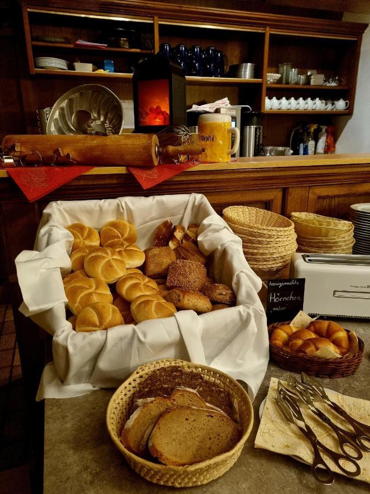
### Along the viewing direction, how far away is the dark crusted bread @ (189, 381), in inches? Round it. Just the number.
32

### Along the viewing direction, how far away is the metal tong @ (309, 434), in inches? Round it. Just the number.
29

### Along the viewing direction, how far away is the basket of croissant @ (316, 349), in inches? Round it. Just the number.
37

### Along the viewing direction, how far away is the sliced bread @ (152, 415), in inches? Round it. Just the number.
29

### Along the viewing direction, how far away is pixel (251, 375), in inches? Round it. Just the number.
35

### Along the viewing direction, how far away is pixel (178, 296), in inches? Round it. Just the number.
38

